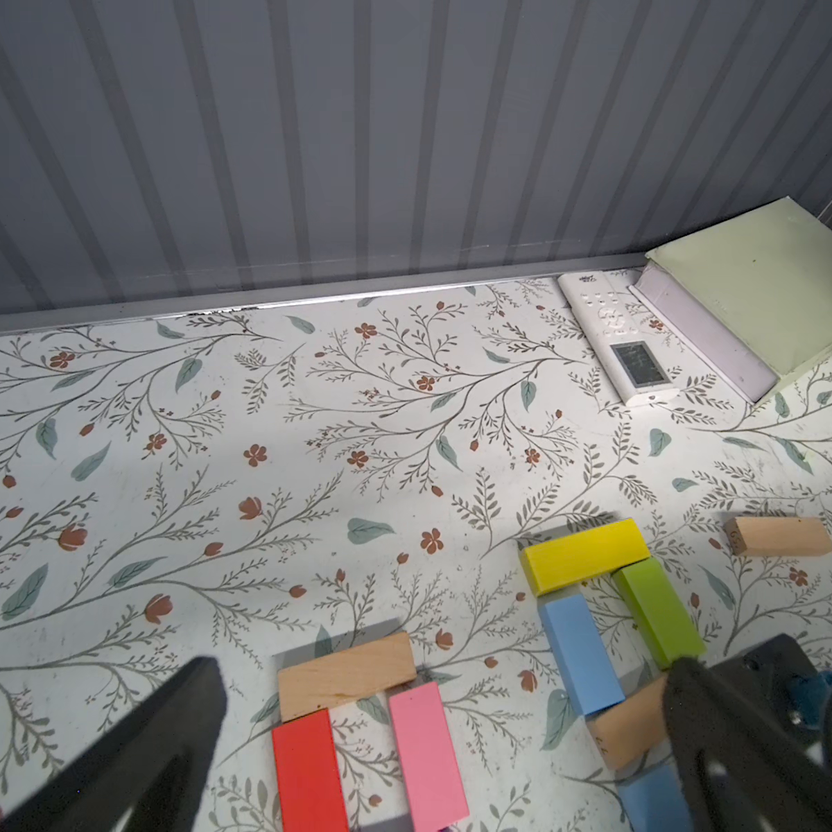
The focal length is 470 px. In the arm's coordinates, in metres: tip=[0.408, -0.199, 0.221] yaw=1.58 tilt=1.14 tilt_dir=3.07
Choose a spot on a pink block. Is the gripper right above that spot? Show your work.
Pink block: pixel (430, 767)
Going straight down, the gripper lands at: (383, 756)
Error right in the picture ≈ 0.024 m
Error up in the picture ≈ -0.005 m
Picture right, in the arm's axes = (cos(yaw), sin(yaw)) = (cos(1.58), sin(1.58)) = (-0.009, 1.000)
Picture up, in the arm's axes = (-sin(yaw), cos(yaw)) = (-1.000, -0.009)
Move = error right × picture right + error up × picture up = 0.024 × (-0.009, 1.000) + (-0.005) × (-1.000, -0.009) = (0.005, 0.024) m
New position = tip + move = (0.408, -0.199) + (0.005, 0.024) = (0.413, -0.175) m
Distance to move = √(0.005² + 0.024²) = 0.025 m
Lined up (within 0.02 m)? 0.025 ≥ 0.02, so no
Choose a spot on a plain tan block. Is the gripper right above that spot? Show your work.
Plain tan block: pixel (351, 674)
Going straight down, the gripper lands at: (383, 756)
Error right in the picture ≈ -0.021 m
Error up in the picture ≈ 0.035 m
Picture right, in the arm's axes = (cos(yaw), sin(yaw)) = (cos(1.58), sin(1.58)) = (-0.009, 1.000)
Picture up, in the arm's axes = (-sin(yaw), cos(yaw)) = (-1.000, -0.009)
Move = error right × picture right + error up × picture up = -0.021 × (-0.009, 1.000) + 0.035 × (-1.000, -0.009) = (-0.035, -0.021) m
New position = tip + move = (0.408, -0.199) + (-0.035, -0.021) = (0.373, -0.220) m
Distance to move = √((-0.035)² + (-0.021)²) = 0.041 m
Lined up (within 0.02 m)? 0.041 ≥ 0.02, so no
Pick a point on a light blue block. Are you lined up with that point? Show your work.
Light blue block: pixel (568, 622)
Going straight down, the gripper lands at: (383, 756)
Error right in the picture ≈ 0.112 m
Error up in the picture ≈ 0.066 m
Picture right, in the arm's axes = (cos(yaw), sin(yaw)) = (cos(1.58), sin(1.58)) = (-0.009, 1.000)
Picture up, in the arm's axes = (-sin(yaw), cos(yaw)) = (-1.000, -0.009)
Move = error right × picture right + error up × picture up = 0.112 × (-0.009, 1.000) + 0.066 × (-1.000, -0.009) = (-0.067, 0.111) m
New position = tip + move = (0.408, -0.199) + (-0.067, 0.111) = (0.341, -0.088) m
Distance to move = √((-0.067)² + 0.111²) = 0.130 m
Lined up (within 0.02 m)? 0.130 ≥ 0.02, so no
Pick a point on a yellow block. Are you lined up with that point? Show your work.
Yellow block: pixel (559, 561)
Going straight down, the gripper lands at: (383, 756)
Error right in the picture ≈ 0.112 m
Error up in the picture ≈ 0.102 m
Picture right, in the arm's axes = (cos(yaw), sin(yaw)) = (cos(1.58), sin(1.58)) = (-0.009, 1.000)
Picture up, in the arm's axes = (-sin(yaw), cos(yaw)) = (-1.000, -0.009)
Move = error right × picture right + error up × picture up = 0.112 × (-0.009, 1.000) + 0.102 × (-1.000, -0.009) = (-0.103, 0.111) m
New position = tip + move = (0.408, -0.199) + (-0.103, 0.111) = (0.305, -0.088) m
Distance to move = √((-0.103)² + 0.111²) = 0.151 m
Lined up (within 0.02 m)? 0.151 ≥ 0.02, so no
